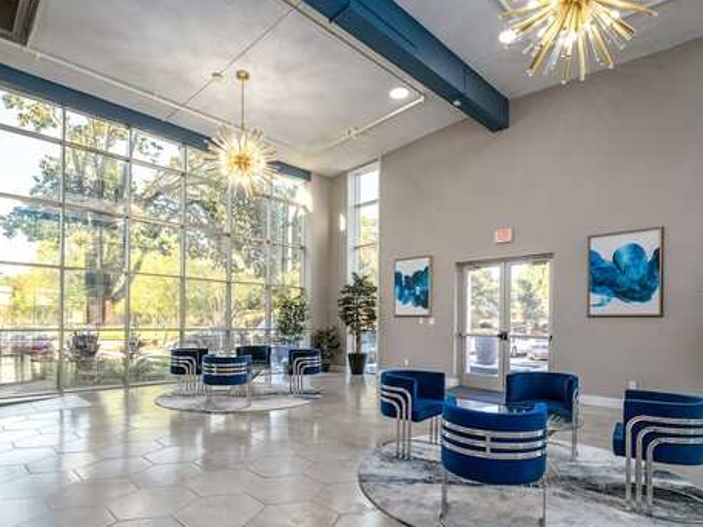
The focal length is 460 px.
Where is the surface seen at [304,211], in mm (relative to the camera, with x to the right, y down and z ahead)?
(-1172, -1277, 11728)

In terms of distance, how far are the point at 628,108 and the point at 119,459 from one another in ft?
25.6

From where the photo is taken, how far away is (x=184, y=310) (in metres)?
9.28

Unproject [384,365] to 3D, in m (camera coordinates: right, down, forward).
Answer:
(0.74, 2.28, 10.10)

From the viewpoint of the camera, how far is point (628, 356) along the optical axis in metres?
6.54

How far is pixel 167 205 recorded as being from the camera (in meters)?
9.17

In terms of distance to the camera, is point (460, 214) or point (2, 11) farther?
point (460, 214)

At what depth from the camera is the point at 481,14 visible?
5881 mm

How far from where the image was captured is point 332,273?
11895mm

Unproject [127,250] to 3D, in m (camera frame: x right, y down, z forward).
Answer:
(-4.10, -0.22, 8.57)

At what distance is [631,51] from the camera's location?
657 cm

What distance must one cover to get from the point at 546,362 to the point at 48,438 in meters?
6.95

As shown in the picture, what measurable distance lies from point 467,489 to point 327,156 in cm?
846

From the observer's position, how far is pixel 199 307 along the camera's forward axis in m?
9.54

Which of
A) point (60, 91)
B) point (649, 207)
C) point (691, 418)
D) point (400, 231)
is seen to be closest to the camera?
point (691, 418)

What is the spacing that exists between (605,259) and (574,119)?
2.28 meters

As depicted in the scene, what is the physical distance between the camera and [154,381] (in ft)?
28.9

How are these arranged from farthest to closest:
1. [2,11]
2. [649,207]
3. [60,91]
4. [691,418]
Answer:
[60,91], [649,207], [2,11], [691,418]

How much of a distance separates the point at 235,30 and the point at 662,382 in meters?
7.37

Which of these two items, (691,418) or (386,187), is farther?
(386,187)

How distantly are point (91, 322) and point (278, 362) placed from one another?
4220mm

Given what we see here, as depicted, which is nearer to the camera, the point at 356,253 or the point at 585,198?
the point at 585,198

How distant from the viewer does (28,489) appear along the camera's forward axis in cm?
351
